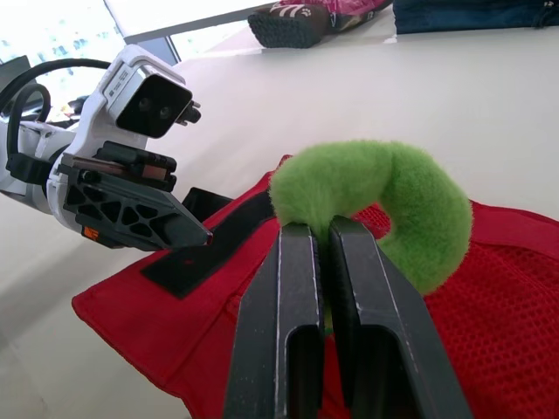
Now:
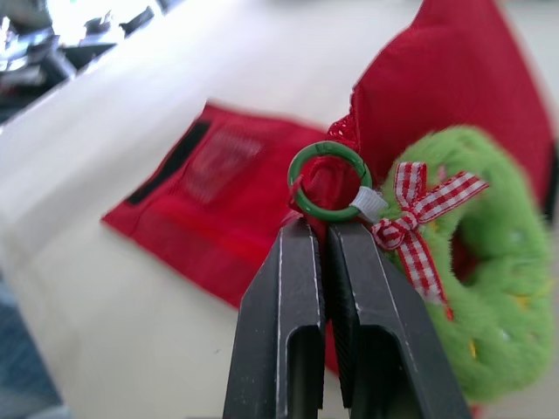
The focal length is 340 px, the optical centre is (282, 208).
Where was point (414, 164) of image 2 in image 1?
moved
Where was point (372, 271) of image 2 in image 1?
on the gripper
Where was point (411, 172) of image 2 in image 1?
moved
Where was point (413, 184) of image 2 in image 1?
moved
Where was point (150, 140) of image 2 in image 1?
hidden
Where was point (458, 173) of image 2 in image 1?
moved
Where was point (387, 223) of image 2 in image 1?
moved
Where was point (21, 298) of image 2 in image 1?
out of view
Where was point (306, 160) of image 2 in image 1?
moved
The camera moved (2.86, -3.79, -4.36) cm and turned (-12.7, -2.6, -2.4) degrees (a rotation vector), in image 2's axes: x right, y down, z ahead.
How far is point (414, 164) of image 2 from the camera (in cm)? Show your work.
In image 1: it moved, so can't triangulate
Depth by eye ≈ 9.0 cm
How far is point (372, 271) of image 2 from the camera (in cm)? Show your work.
In image 1: it moves with the camera, so can't triangulate
Depth by eye ≈ 6.8 cm
